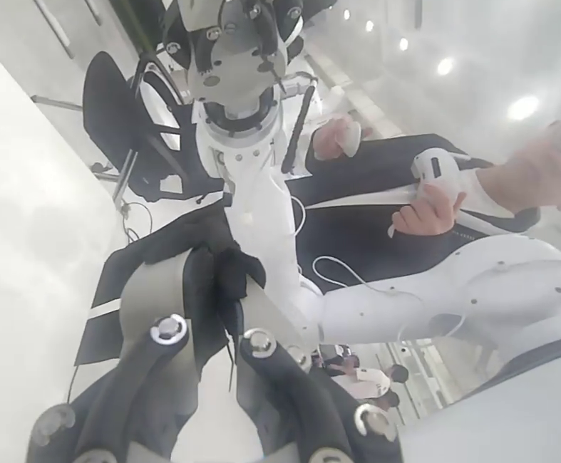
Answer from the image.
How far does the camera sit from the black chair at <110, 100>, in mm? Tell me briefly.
Looking through the camera, the black chair at <110, 100> is about 1103mm away.

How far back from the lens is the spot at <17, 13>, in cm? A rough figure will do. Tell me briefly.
Seen from the camera, the spot at <17, 13> lies at a depth of 143cm.

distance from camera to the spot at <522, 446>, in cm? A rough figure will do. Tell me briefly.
Seen from the camera, the spot at <522, 446> lies at a depth of 28cm.

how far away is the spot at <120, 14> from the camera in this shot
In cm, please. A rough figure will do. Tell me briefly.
From where the picture was taken, the spot at <120, 14> is about 269cm away.

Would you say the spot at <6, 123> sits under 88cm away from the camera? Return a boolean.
true

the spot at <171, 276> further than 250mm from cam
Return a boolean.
false

